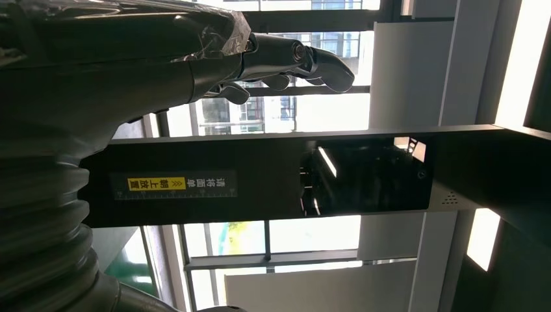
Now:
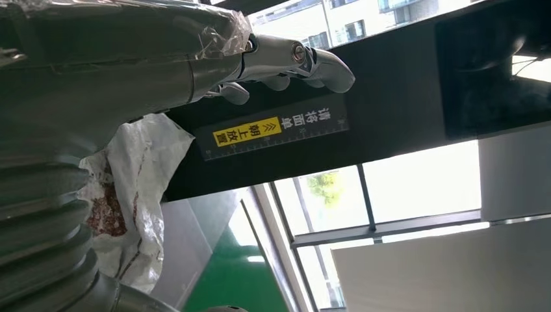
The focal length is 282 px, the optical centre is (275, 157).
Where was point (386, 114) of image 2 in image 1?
[264, 191]
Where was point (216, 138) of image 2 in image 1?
[129, 183]
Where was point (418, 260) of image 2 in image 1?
[302, 290]
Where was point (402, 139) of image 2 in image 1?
[272, 210]
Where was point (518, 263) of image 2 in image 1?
[378, 298]
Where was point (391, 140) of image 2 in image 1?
[265, 209]
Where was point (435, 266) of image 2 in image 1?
[315, 297]
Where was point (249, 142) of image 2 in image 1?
[157, 192]
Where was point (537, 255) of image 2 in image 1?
[391, 292]
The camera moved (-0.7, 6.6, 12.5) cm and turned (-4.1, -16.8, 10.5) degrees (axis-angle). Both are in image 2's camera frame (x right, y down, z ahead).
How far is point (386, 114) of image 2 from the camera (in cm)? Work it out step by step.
Same point in image 1: (264, 191)
Lens distortion: small
Corrected for the turn = (264, 191) rotated by (4.1, 16.8, -10.5) degrees = (352, 165)
Shift in y = 165 - 114 = 51 px
Pixels from centre = 165 - 157 = 8 px
Depth = (focal length * move down - pixels from centre * move ahead) / shift = (282 * 6.6 - 8 * 12.5) / 51 = (1861.2 - 100) / 51 = 1761.2 / 51 = 34.5 cm
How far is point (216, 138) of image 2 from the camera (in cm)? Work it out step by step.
Same point in image 1: (129, 183)
Lens distortion: small
Corrected for the turn = (129, 183) rotated by (4.1, 16.8, -10.5) degrees = (227, 178)
Shift in y = 178 - 138 = 40 px
Pixels from centre = 178 - 157 = 21 px
Depth = (focal length * move down - pixels from centre * move ahead) / shift = (282 * 6.6 - 21 * 12.5) / 40 = (1861.2 - 262.5) / 40 = 1598.7 / 40 = 40.0 cm
